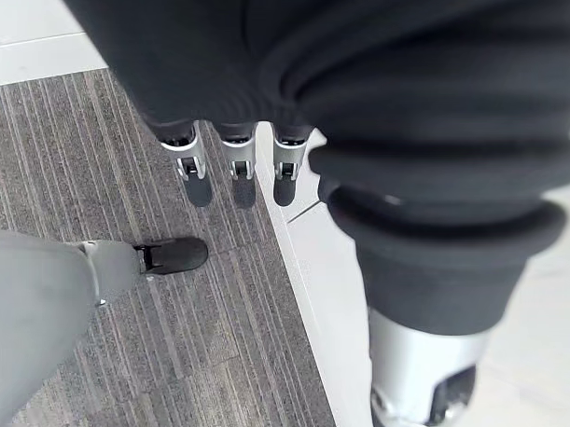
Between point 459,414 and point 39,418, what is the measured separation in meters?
0.691

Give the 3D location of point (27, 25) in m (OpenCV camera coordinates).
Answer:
(-0.379, -0.277, 0.418)

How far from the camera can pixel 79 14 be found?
0.190ft

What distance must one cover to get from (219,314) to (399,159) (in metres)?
0.569

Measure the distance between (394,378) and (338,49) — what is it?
0.071 m

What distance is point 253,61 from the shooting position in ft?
0.209

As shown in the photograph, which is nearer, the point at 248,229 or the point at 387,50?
the point at 387,50

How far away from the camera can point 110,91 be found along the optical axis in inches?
22.66

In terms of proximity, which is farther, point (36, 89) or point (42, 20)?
point (36, 89)

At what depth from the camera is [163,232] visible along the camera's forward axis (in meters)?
0.571

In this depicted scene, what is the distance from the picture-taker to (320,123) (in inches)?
2.55

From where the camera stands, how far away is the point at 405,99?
0.049 meters

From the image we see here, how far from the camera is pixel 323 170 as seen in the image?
6.8cm

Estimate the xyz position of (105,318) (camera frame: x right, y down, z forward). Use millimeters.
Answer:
(-329, 193, 516)

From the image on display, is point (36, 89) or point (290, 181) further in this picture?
point (36, 89)

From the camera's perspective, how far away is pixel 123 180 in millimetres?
567

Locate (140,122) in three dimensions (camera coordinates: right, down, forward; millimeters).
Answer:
(-294, -185, 584)

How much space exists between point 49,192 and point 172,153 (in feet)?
1.845

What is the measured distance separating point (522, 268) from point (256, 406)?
621mm

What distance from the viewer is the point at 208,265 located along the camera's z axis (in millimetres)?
569

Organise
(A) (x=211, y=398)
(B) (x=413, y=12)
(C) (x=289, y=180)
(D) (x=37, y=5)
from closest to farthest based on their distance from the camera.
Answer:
(B) (x=413, y=12) < (C) (x=289, y=180) < (D) (x=37, y=5) < (A) (x=211, y=398)

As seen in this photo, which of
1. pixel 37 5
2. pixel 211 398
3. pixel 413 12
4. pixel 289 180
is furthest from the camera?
pixel 211 398
